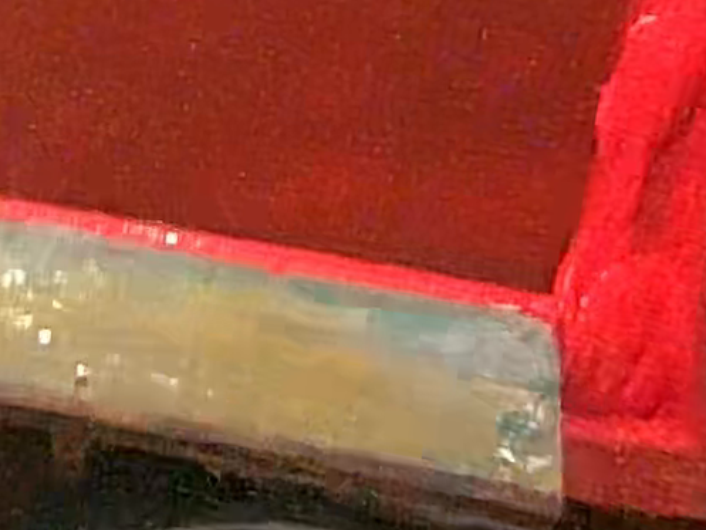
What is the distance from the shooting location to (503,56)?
0.545 metres

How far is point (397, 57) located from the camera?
562 millimetres

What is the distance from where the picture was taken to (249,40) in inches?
22.35

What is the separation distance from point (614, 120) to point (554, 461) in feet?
0.535

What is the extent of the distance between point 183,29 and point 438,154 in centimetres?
15.4

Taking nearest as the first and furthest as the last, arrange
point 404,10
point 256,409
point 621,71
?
1. point 256,409
2. point 621,71
3. point 404,10

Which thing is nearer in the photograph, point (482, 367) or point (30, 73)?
point (482, 367)

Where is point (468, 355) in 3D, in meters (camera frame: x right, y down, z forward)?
(0.048, 0.039, 0.464)

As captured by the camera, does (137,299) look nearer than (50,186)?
Yes

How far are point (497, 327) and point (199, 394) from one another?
13.8 centimetres

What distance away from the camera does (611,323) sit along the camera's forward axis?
1.640 feet

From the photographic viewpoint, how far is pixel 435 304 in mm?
480

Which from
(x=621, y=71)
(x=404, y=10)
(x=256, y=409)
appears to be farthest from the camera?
(x=404, y=10)

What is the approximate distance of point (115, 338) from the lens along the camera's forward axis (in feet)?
1.426

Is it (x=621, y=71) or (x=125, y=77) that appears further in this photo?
(x=125, y=77)

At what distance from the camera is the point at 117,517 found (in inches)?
16.73

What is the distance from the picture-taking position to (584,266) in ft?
1.648

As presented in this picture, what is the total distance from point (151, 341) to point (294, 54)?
0.681 feet

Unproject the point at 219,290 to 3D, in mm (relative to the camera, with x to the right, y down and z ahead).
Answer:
(-60, 11, 458)

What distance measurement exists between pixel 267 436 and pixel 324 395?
0.105ft

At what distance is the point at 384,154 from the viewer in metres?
0.564

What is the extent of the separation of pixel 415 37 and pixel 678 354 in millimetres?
204

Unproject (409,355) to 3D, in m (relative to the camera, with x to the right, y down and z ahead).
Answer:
(0.023, 0.040, 0.460)
